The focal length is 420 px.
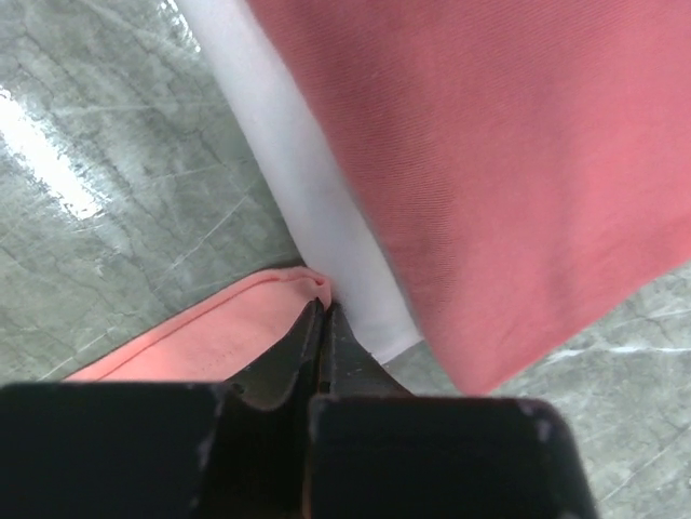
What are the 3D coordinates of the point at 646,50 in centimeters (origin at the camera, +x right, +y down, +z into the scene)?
(7.1, -5.0, 9.9)

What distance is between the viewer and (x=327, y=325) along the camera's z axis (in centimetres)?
12.4

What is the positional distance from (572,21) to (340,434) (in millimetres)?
99

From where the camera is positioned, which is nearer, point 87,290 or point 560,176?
point 560,176

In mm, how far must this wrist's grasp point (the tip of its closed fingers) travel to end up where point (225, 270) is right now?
40

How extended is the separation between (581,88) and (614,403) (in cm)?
21.4

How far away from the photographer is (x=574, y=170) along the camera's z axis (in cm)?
11.0

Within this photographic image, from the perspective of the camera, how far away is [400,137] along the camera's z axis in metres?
0.090

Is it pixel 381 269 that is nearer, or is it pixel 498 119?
pixel 498 119

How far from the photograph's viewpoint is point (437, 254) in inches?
4.36

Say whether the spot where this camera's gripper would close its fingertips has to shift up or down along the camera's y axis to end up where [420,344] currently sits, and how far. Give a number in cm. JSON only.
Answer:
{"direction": "down", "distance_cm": 1.9}

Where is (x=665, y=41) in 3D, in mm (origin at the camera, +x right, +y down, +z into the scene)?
(77, -53, 100)

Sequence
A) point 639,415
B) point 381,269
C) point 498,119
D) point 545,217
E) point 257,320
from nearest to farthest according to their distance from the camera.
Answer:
point 498,119 → point 545,217 → point 381,269 → point 257,320 → point 639,415

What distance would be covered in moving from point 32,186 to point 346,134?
0.335 ft

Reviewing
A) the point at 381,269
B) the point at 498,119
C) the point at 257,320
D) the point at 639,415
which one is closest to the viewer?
the point at 498,119

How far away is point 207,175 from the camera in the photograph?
0.140 meters

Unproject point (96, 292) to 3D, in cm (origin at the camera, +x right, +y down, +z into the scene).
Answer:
(-8.6, 1.0, 14.5)

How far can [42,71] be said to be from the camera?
11.9 cm

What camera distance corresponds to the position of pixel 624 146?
4.43 inches

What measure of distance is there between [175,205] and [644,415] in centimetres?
28.5

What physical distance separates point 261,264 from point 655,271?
0.142m

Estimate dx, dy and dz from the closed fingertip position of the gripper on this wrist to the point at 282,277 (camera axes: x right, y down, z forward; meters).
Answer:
(-0.017, -0.012, 0.008)

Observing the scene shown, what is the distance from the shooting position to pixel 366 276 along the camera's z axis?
0.455 ft

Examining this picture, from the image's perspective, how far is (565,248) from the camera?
0.127 m

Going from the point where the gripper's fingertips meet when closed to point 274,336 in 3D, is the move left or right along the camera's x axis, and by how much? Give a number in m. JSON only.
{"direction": "left", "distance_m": 0.021}

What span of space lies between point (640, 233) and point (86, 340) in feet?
0.638

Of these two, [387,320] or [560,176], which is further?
[387,320]
